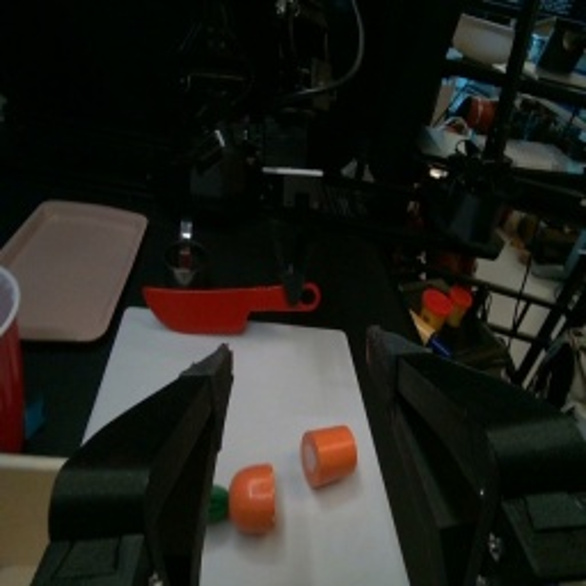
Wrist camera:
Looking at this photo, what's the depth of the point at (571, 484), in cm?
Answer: Looks like 7.2 centimeters.
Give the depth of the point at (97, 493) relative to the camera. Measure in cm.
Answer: The camera is 6.9 centimeters from the point at (97, 493).
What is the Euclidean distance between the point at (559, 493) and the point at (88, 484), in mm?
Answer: Somewhere around 95 millimeters.
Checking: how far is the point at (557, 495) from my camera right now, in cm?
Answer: Close to 7.2 centimeters.
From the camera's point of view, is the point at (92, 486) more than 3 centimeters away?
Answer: Yes
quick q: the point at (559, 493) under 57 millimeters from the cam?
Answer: No
